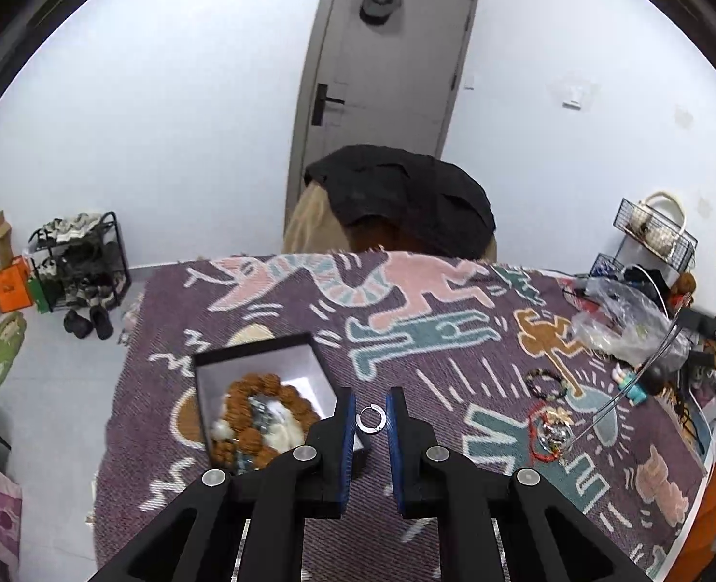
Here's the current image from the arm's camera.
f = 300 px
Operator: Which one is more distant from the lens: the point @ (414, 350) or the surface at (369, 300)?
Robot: the surface at (369, 300)
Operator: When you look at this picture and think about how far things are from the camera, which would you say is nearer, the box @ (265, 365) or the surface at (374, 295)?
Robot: The box @ (265, 365), by the look of it.
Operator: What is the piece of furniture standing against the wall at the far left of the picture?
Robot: It is a small rack holding shoes.
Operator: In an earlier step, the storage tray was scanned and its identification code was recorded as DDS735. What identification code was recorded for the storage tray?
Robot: DDS735
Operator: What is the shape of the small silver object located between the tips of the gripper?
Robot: A ring.
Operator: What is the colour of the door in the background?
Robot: The door is grey.
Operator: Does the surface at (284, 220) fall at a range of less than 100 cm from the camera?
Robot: no
